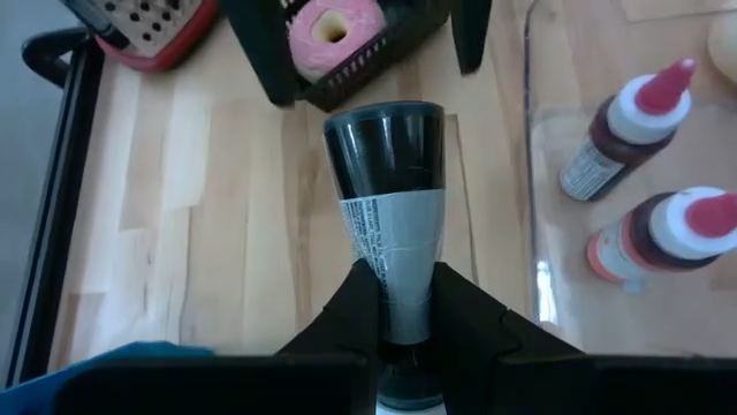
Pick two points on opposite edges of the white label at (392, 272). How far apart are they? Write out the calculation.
Physical size ≈ 3.6 cm
Endpoints: (392, 194), (392, 341)
Size in the image = 341 − 194 = 147 px
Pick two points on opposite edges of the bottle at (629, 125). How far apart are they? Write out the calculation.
Physical size ≈ 3.3 cm
Endpoints: (608, 99), (653, 155)
Size in the image = √((653 − 608)² + (155 − 99)²) = 72 px
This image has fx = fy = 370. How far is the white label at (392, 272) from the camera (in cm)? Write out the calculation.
Depth = focal length × physical size ÷ size in the image = 370 × 3.6 ÷ 147 = 9.1 cm
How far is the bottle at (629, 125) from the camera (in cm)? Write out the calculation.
Depth = focal length × physical size ÷ size in the image = 370 × 3.3 ÷ 72 = 17.0 cm
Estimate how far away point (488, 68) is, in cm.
28.8
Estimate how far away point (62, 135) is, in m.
0.363
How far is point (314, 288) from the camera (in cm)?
27.6
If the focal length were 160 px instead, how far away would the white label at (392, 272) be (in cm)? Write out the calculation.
Depth = focal length × physical size ÷ size in the image = 160 × 3.6 ÷ 147 = 3.9 cm
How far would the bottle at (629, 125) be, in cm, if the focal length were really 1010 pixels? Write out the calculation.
Depth = focal length × physical size ÷ size in the image = 1010 × 3.3 ÷ 72 = 46.3 cm
